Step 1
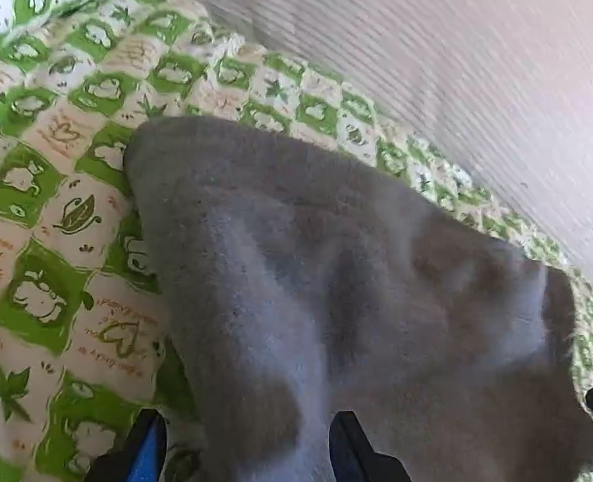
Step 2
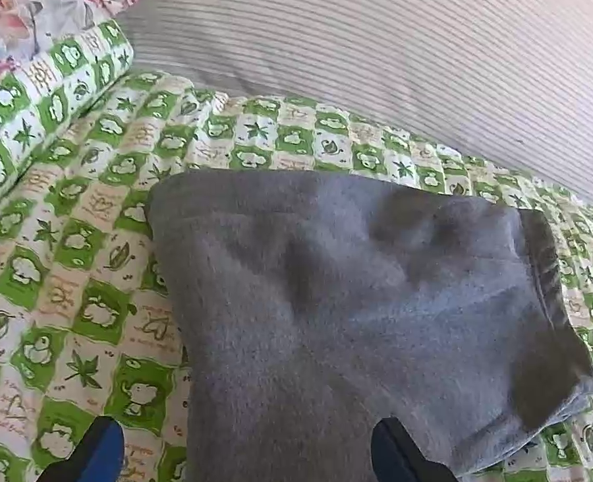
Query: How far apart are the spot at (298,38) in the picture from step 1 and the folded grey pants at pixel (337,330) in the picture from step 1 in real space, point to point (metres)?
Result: 0.369 meters
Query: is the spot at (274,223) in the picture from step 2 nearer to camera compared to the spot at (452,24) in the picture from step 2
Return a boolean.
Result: true
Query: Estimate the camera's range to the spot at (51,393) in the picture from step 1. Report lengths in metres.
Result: 0.128 meters
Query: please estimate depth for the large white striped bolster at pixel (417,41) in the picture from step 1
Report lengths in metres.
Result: 0.407 meters
